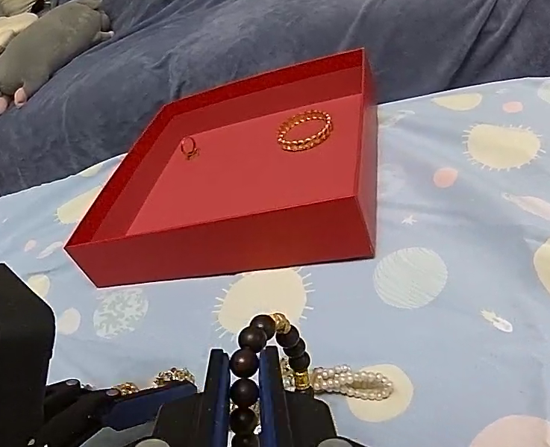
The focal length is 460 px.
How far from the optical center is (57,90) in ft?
3.562

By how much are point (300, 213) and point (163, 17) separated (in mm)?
1156

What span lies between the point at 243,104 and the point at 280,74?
0.187 ft

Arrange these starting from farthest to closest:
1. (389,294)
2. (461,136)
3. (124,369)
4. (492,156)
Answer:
1. (461,136)
2. (492,156)
3. (124,369)
4. (389,294)

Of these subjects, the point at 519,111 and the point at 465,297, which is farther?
the point at 519,111

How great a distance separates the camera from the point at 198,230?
30.0 cm

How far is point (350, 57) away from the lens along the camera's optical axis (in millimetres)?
433

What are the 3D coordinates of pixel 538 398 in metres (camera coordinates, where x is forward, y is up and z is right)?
(0.181, -0.081, 0.127)

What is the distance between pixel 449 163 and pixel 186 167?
0.269m

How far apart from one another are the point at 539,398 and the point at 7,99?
144.2 centimetres

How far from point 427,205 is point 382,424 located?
15.9cm

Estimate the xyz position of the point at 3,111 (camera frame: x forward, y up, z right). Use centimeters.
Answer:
(118.0, 34.7, -80.8)

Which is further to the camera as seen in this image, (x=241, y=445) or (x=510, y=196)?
(x=510, y=196)

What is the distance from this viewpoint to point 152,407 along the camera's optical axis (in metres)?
0.224

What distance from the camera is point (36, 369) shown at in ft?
0.355

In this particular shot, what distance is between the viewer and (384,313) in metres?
0.255

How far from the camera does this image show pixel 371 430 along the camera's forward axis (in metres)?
0.204

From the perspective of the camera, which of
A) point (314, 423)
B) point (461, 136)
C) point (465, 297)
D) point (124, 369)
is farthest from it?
point (461, 136)

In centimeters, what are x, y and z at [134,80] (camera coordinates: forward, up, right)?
(96.6, 32.3, -31.1)

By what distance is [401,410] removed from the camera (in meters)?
0.206

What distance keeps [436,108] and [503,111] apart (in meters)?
0.064

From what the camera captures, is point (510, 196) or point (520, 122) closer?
point (510, 196)

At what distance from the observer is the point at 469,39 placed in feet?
2.371
